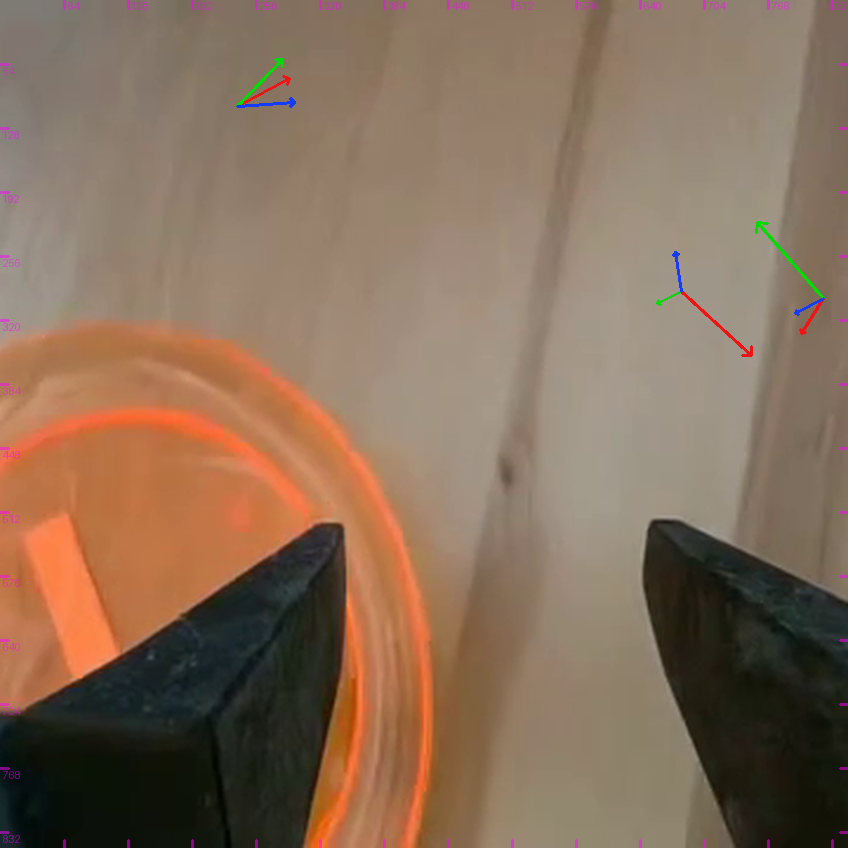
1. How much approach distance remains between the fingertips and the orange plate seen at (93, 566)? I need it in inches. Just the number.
2.1
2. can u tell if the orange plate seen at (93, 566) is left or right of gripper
left
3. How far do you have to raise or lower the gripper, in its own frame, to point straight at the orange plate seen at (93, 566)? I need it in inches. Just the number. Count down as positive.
1.2
